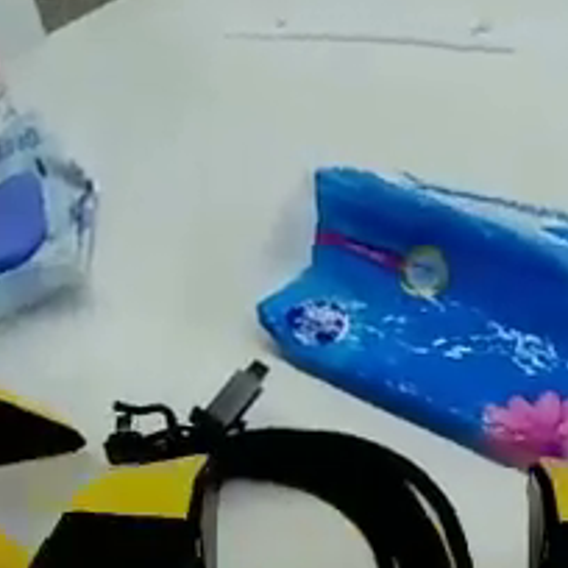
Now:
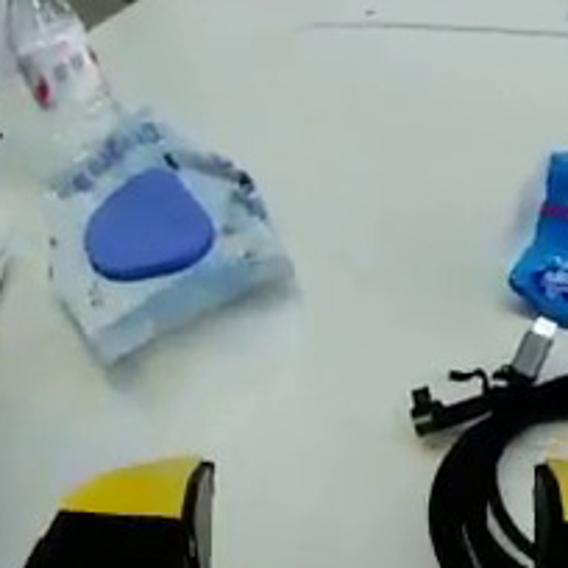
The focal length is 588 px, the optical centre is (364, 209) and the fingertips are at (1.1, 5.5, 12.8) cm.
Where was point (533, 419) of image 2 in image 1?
[230, 471]
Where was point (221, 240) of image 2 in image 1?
[44, 245]
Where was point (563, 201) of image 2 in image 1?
[340, 227]
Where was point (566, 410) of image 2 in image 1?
[263, 469]
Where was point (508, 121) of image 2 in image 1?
[372, 134]
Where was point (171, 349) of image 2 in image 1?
out of view
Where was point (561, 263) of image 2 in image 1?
[329, 298]
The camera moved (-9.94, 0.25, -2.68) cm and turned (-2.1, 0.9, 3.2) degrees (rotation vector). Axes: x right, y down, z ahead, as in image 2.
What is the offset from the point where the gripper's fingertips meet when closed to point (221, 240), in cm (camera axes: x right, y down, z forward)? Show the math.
In image 1: (44, 245)
Lens distortion: too large to triangulate
Depth by eye ~ 30.8 cm
Right of the camera = (x - centre x) * depth / focal length = (221 - 364) * 30.8 / 588 = -7.5 cm
Down from the camera = (y - centre y) * depth / focal length = (240 - 209) * 30.8 / 588 = 1.6 cm
Offset = (right, down, depth) - fingertips = (-7.5, 1.6, 30.8) - (1.1, 5.5, 12.8) = (-8.6, -3.9, 18.0) cm
Would the fingertips close on that exact spot? no
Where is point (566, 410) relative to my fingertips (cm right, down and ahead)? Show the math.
In image 1: (263, 469)
Lens distortion: too large to triangulate
Depth by eye ~ 19.0 cm
Right of the camera ~ 7.1 cm
Down from the camera ~ 7.1 cm
Offset = (right, down, depth) - fingertips = (7.1, 7.1, 19.0) - (1.1, 5.5, 12.8) = (6.0, 1.6, 6.2) cm
Would the fingertips close on that exact spot? no
